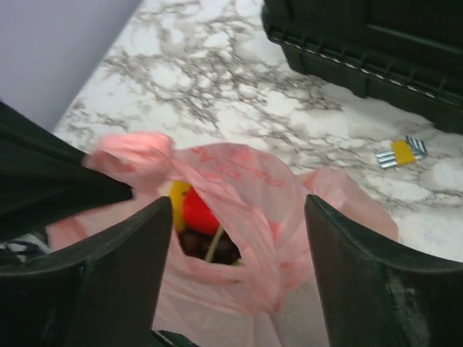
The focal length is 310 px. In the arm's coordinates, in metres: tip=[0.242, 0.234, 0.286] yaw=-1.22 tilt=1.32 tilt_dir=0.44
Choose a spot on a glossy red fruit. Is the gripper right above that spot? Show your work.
Glossy red fruit: pixel (199, 218)
Spot straight below the gripper: (317, 263)
Error right in the image ≈ -0.122 m
Error up in the image ≈ 0.047 m
Image right, in the arm's axes = (cos(yaw), sin(yaw)) = (cos(-1.22), sin(-1.22)) = (0.344, -0.939)
Image up, in the arm's axes = (-sin(yaw), cos(yaw)) = (0.939, 0.344)
Move = error right × image right + error up × image up = -0.122 × (0.344, -0.939) + 0.047 × (0.939, 0.344) = (0.002, 0.131) m
Target = tip + move = (0.242, 0.234) + (0.002, 0.131) = (0.244, 0.365) m
Length of the move = √(0.002² + 0.131²) = 0.131 m
Lined up (within 0.02 m)? 0.131 ≥ 0.02, so no
